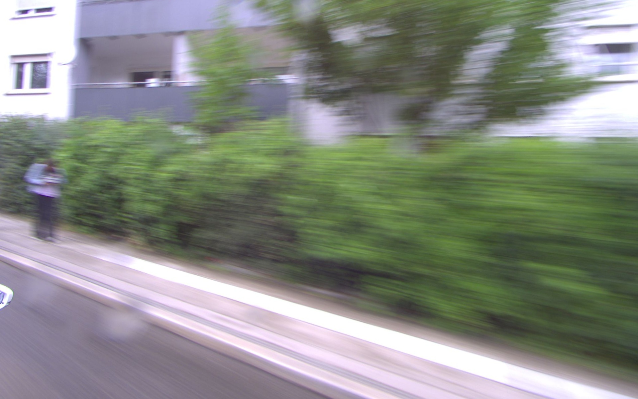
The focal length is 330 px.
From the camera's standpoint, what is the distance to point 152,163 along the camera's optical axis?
6413 mm

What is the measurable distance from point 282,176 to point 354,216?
142 centimetres

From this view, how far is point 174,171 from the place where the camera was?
5.96m

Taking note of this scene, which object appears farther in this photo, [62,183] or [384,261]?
[62,183]

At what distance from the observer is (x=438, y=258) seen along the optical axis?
4.11 meters

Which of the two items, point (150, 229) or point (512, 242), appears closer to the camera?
point (512, 242)

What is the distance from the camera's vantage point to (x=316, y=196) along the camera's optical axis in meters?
4.97

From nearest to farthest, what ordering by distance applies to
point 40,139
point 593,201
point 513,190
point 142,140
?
1. point 593,201
2. point 513,190
3. point 142,140
4. point 40,139

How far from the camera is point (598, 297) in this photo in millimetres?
3488

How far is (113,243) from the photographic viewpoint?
7067 millimetres

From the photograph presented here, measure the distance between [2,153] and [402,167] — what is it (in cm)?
1168

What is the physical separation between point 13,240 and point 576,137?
9.44 metres

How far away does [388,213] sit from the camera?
4.31 m

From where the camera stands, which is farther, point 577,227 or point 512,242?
point 512,242

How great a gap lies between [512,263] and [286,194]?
328cm

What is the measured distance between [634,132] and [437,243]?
88.7 inches

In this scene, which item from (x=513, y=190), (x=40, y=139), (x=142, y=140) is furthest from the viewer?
(x=40, y=139)

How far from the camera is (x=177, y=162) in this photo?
6159 mm

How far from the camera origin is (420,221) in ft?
13.8

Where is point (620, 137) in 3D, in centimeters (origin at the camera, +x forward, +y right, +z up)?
(368, 336, 76)

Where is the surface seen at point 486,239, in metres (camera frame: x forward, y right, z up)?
(3.97, 2.01, -0.36)

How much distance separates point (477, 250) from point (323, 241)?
2.03 metres

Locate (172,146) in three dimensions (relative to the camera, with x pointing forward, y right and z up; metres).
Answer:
(6.34, -2.86, 1.14)
